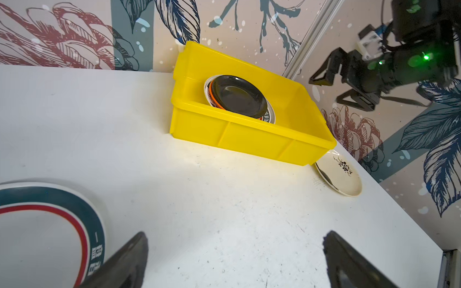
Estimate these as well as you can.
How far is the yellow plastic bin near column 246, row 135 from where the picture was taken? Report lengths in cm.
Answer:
Estimated at 37.2 centimetres.
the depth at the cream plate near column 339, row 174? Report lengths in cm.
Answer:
Its depth is about 50.7 centimetres.
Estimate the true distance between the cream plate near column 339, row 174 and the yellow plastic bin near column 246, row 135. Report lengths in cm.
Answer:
Roughly 31.8 centimetres.
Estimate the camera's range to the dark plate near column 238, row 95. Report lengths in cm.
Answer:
Estimated at 47.5 centimetres.
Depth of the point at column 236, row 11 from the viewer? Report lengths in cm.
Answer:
50.6 centimetres from the camera.
